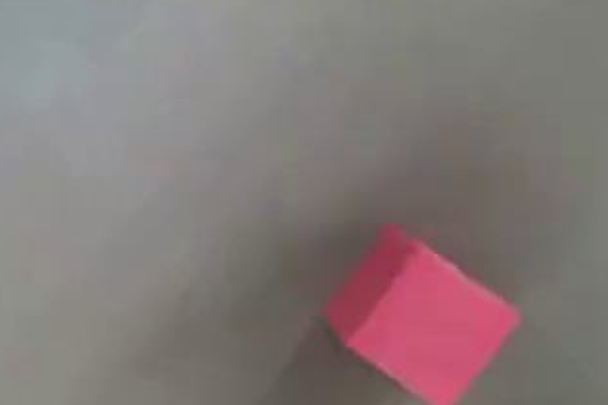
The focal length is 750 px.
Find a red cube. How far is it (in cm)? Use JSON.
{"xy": [421, 316], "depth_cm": 34.4}
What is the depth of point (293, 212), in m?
0.390
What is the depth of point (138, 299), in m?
0.395
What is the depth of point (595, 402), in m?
0.428
